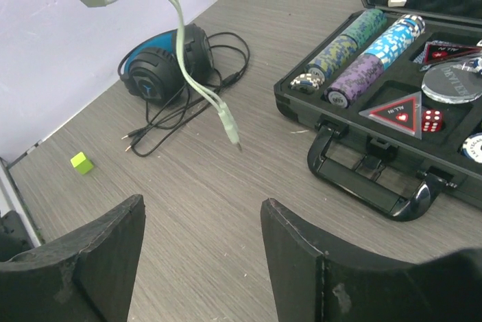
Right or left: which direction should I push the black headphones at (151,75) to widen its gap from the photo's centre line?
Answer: left
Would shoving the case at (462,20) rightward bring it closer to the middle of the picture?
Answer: no
